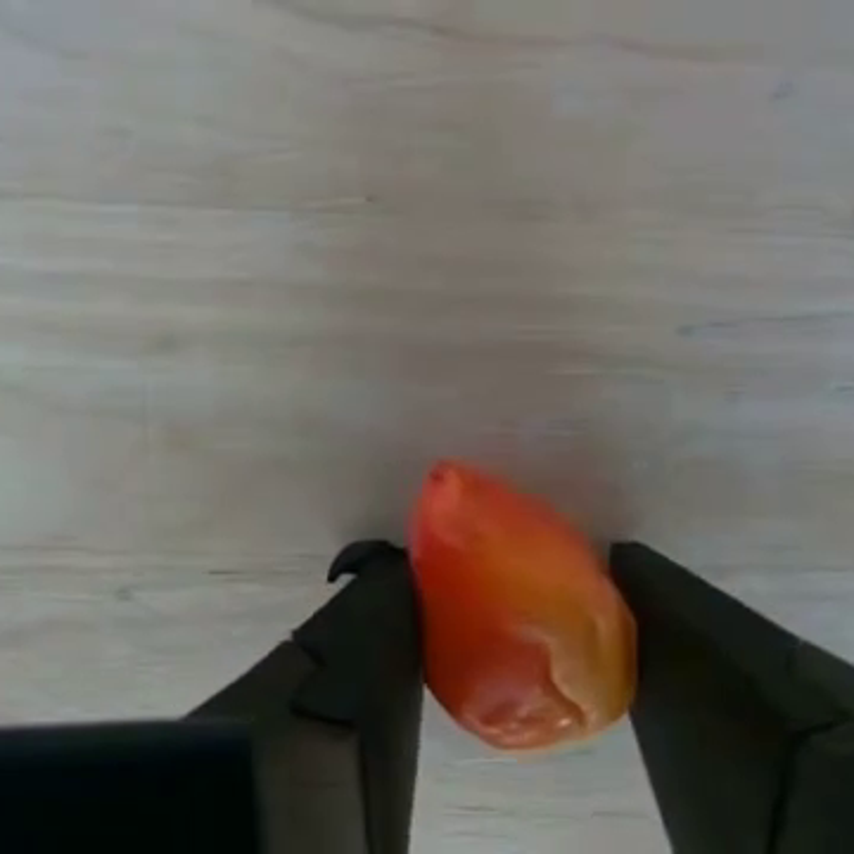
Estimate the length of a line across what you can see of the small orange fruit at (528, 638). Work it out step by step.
Physical span ~ 3.1 cm
Opposite edges: (508, 485), (544, 749)
Apparent span = sqrt((544 - 508)**2 + (749 - 485)**2) = 266 px
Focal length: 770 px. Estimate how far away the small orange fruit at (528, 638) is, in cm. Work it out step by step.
Depth = focal length * physical span / apparent span = 770 * 3.1 / 266 = 9.0 cm
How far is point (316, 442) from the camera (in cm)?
9.7
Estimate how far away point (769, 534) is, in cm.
10.0
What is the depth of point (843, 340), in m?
0.091
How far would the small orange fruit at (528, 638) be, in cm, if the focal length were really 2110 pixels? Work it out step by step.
Depth = focal length * physical span / apparent span = 2110 * 3.1 / 266 = 24.6 cm
